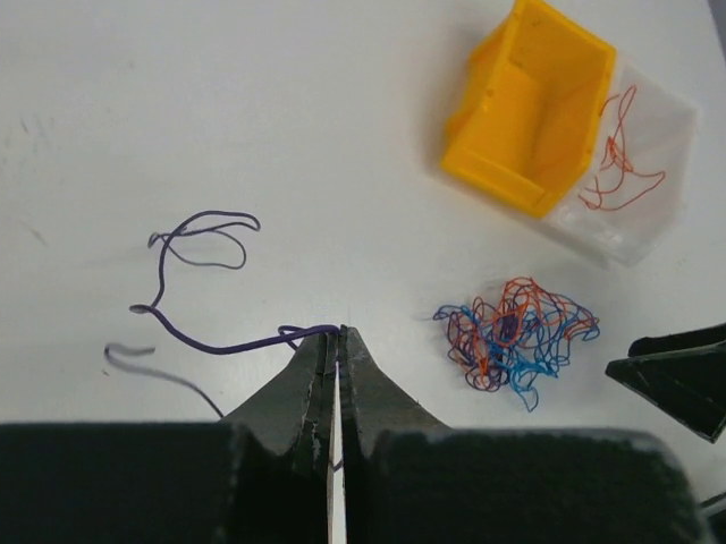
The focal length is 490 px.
I'm trying to figure out if pixel (x=184, y=229) or pixel (x=511, y=508) is closer to the camera. Which?
[a] pixel (x=511, y=508) [b] pixel (x=184, y=229)

a

How far from the camera would you say pixel (x=236, y=146) is?
[a] 17 cm [b] 27 cm [c] 43 cm [d] 10 cm

c

Determine the distance from pixel (x=94, y=467) to pixel (x=92, y=66).
[a] 47 cm [b] 96 cm

a

How much farther into the scene does pixel (x=278, y=222) lie than pixel (x=94, y=467)?
[a] 12 cm [b] 18 cm [c] 41 cm [d] 27 cm

c

distance from camera to pixel (x=623, y=138)?
[a] 119 cm [b] 27 cm [c] 251 cm [d] 57 cm

d

